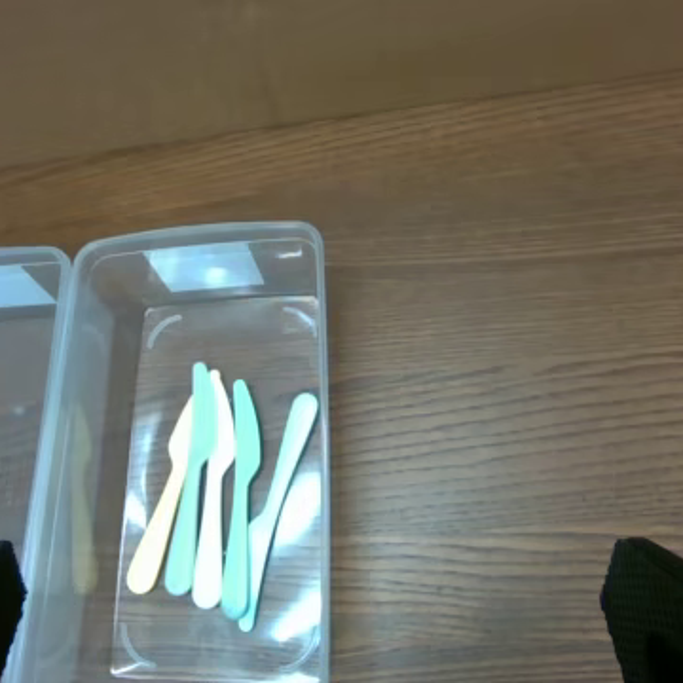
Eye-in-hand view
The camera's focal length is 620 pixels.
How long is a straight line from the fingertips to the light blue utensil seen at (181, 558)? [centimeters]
Something like 39.2 centimeters.
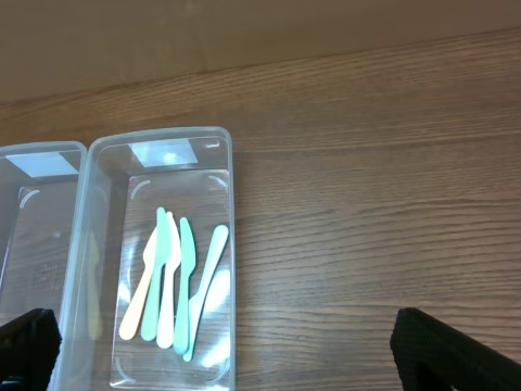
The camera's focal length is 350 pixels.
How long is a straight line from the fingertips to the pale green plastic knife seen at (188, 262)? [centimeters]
Something like 38.2 centimeters.
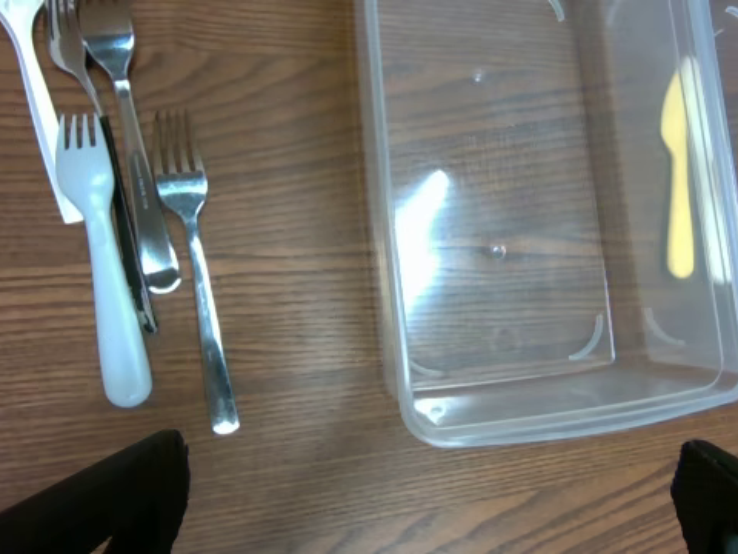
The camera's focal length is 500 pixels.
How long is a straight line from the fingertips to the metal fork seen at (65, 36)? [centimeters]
Something like 31.0 centimeters.
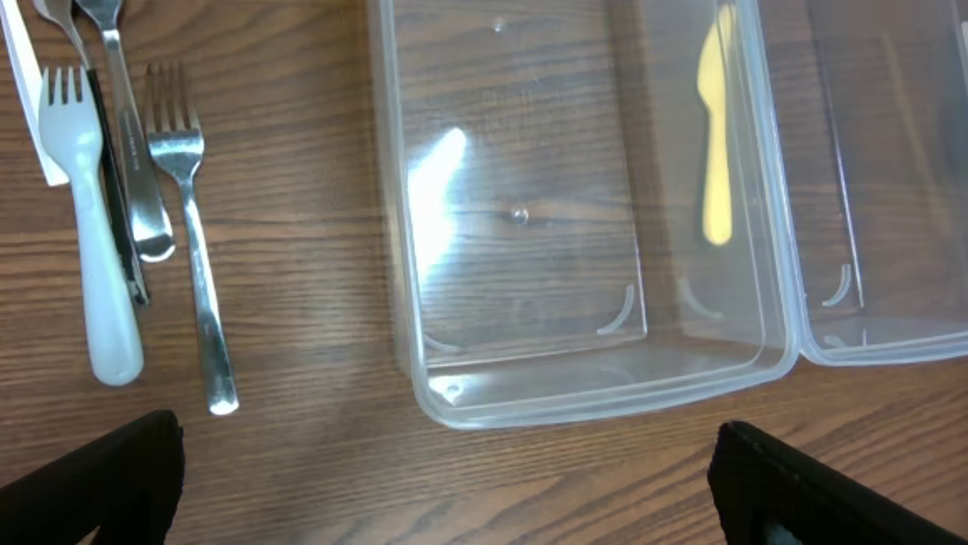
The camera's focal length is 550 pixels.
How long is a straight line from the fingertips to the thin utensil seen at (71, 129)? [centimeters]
Something like 25.9 centimeters.
